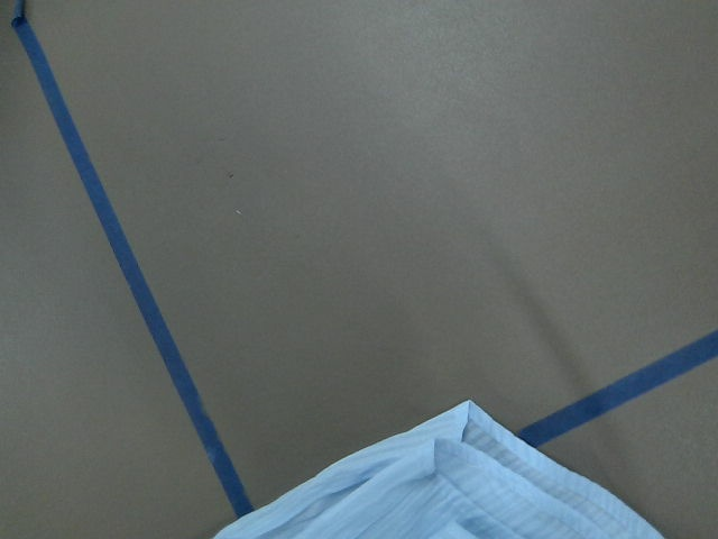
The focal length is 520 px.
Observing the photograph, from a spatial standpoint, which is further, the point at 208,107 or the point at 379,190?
the point at 208,107

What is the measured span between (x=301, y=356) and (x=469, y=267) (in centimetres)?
9.3

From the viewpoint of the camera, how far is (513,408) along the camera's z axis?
237 millimetres

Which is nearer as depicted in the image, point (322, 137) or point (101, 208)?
point (322, 137)

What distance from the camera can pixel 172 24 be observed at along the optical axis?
0.289 m

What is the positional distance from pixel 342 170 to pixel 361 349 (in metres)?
0.091

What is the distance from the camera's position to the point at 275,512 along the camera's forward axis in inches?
9.72

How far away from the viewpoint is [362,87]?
0.882 ft

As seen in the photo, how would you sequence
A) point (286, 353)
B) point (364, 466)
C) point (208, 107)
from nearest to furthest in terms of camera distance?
point (364, 466), point (286, 353), point (208, 107)

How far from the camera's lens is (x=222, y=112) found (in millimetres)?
280

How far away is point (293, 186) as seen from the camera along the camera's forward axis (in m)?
0.269

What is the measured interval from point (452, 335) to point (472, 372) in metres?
0.019

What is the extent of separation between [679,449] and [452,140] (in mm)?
171

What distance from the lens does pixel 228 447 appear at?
10.09 inches

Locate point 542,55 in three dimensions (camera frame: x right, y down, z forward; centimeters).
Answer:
(8.7, -10.2, 24.9)

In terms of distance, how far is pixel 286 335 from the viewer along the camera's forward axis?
261 mm

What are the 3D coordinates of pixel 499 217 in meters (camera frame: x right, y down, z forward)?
(0.066, -0.024, 0.247)

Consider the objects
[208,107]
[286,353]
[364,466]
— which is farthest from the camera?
[208,107]

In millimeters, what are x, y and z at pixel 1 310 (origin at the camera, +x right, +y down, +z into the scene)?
(-203, 24, 293)

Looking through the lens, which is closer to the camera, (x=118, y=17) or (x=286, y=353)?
(x=286, y=353)

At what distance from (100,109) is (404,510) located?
0.267 meters

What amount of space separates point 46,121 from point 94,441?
7.23 inches

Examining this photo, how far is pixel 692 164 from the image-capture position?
0.777ft
